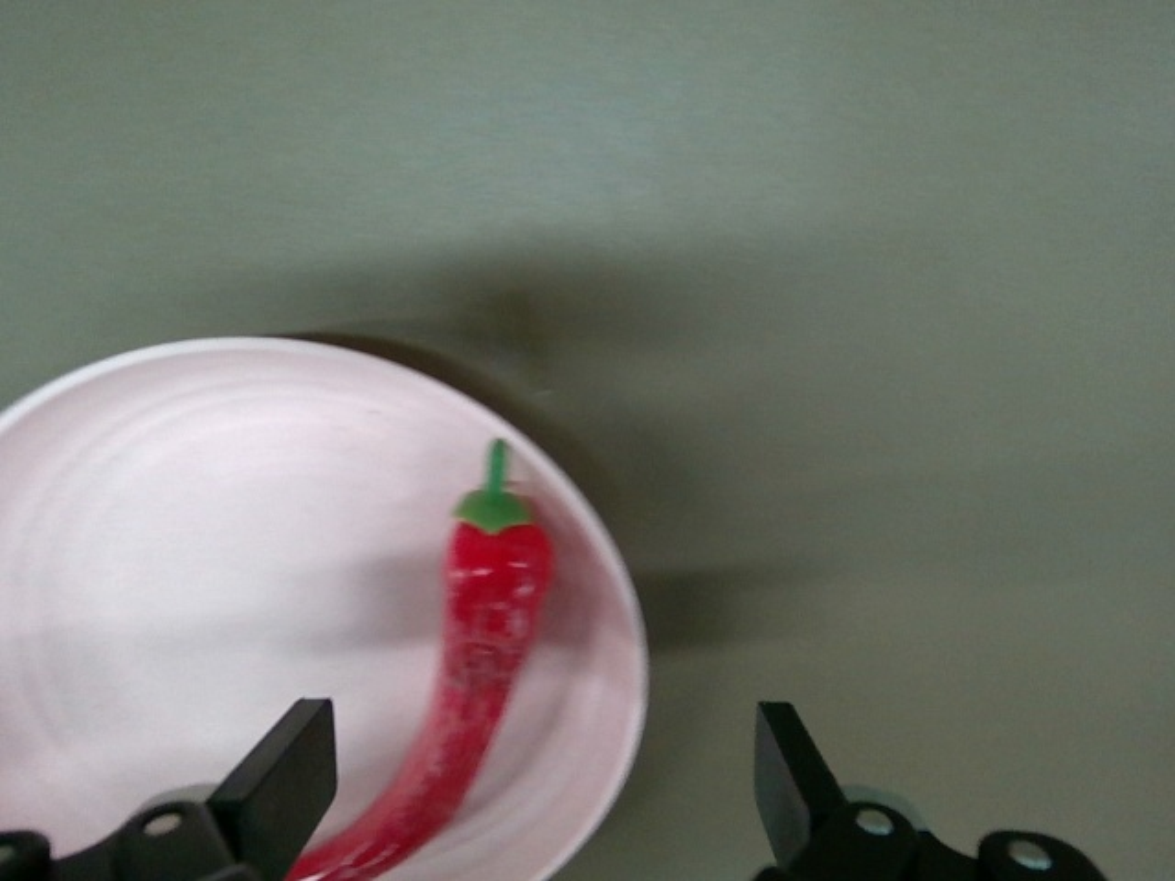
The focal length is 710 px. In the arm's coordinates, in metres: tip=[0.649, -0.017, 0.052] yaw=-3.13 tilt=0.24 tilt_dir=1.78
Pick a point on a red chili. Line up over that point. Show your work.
Red chili: pixel (500, 555)
Where the gripper would land: (550, 603)
Gap right in the picture ≈ -0.012 m
Gap up in the picture ≈ 0.025 m
Picture right, in the arm's axes = (cos(yaw), sin(yaw)) = (cos(-3.13), sin(-3.13)) = (-1.000, -0.012)
Picture up, in the arm's axes = (-sin(yaw), cos(yaw)) = (0.012, -1.000)
Move = gap right × picture right + gap up × picture up = -0.012 × (-1.000, -0.012) + 0.025 × (0.012, -1.000) = (0.012, -0.025) m
New position = tip + move = (0.649, -0.017) + (0.012, -0.025) = (0.661, -0.042) m
Distance to move = √(0.012² + (-0.025)²) = 0.028 m
Lined up before moving (within 0.02 m)? 0.028 ≥ 0.02, so no
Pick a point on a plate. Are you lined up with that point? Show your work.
Plate: pixel (226, 522)
Where the gripper would land: (550, 603)
Gap right in the picture ≈ -0.092 m
Gap up in the picture ≈ 0.029 m
Picture right, in the arm's axes = (cos(yaw), sin(yaw)) = (cos(-3.13), sin(-3.13)) = (-1.000, -0.012)
Picture up, in the arm's axes = (-sin(yaw), cos(yaw)) = (0.012, -1.000)
Move = gap right × picture right + gap up × picture up = -0.092 × (-1.000, -0.012) + 0.029 × (0.012, -1.000) = (0.092, -0.028) m
New position = tip + move = (0.649, -0.017) + (0.092, -0.028) = (0.741, -0.045) m
Distance to move = √(0.092² + (-0.028)²) = 0.096 m
Lined up (within 0.02 m)? 0.096 ≥ 0.02, so no
